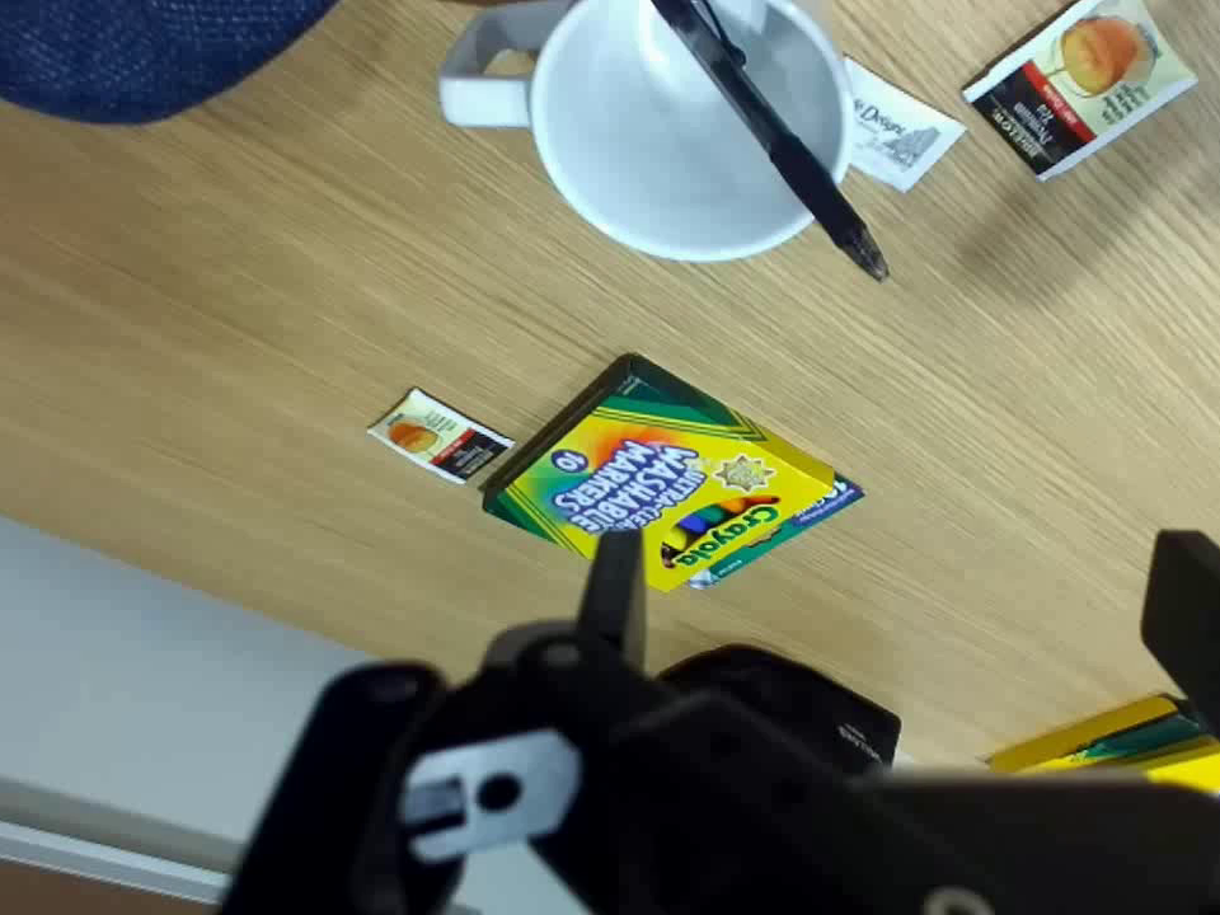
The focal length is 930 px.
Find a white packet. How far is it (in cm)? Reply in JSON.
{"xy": [901, 125], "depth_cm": 36.4}
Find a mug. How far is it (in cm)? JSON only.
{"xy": [647, 141], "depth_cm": 32.4}
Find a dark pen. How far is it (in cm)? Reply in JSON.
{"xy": [773, 141], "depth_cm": 28.7}
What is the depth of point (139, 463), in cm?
58.2
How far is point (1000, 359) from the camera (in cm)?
46.5
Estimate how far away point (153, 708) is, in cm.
63.9
